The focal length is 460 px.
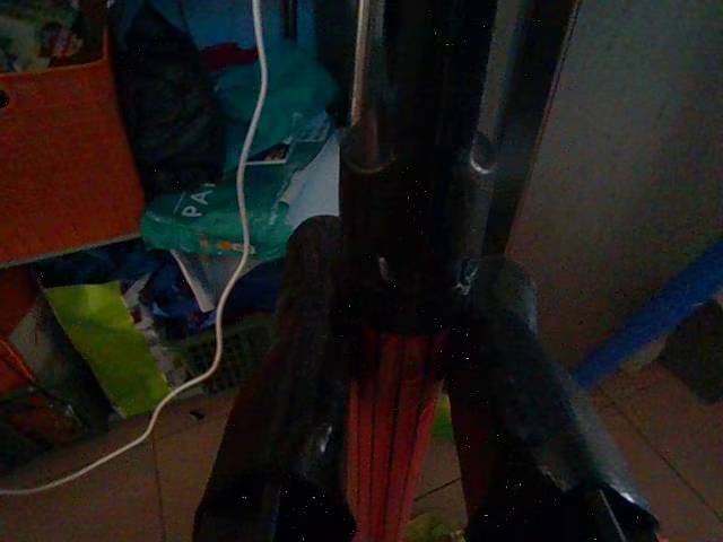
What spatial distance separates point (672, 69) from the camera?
0.483 m

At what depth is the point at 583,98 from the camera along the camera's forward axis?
45.6 cm

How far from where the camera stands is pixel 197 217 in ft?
1.865

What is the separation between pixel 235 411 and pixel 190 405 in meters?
0.886

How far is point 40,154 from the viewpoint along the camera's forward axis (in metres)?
0.466

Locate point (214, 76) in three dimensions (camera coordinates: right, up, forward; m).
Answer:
(-0.226, 0.297, 0.688)

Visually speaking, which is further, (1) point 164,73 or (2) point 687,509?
(2) point 687,509

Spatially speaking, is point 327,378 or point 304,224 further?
point 304,224

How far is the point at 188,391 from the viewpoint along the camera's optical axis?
822 mm

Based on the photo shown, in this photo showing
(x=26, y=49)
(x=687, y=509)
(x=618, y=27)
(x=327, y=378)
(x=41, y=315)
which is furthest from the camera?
(x=687, y=509)

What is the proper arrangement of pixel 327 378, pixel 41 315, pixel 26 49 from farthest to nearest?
pixel 41 315, pixel 26 49, pixel 327 378

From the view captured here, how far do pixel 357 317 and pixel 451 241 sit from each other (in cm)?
2.3

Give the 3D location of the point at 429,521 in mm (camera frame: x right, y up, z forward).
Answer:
(108, -408, 750)

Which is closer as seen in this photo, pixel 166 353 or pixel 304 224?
pixel 304 224

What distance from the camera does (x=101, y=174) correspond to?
509mm

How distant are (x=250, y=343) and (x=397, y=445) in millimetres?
712

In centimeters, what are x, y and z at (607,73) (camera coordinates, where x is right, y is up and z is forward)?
(24.0, 19.7, 44.8)

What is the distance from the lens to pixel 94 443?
0.803m

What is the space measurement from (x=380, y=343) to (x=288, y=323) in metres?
0.017

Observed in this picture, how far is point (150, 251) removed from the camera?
26.73 inches

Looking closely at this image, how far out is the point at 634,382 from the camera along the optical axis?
3.162 ft

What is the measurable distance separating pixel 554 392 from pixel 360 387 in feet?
0.139
